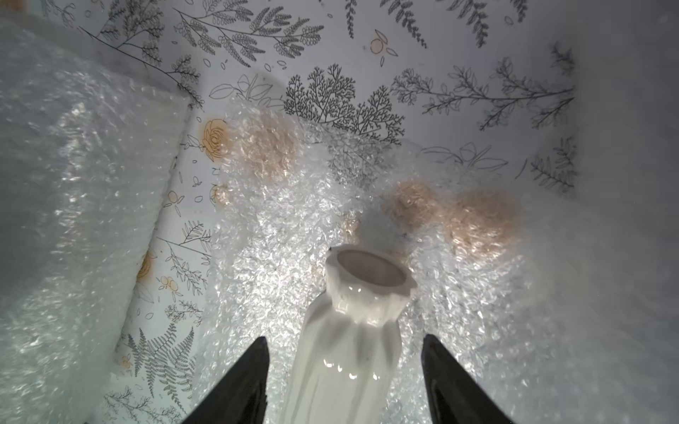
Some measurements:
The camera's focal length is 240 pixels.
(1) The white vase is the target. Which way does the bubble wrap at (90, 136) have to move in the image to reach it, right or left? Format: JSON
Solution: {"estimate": "right"}
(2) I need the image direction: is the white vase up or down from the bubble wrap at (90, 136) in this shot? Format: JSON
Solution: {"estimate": "down"}
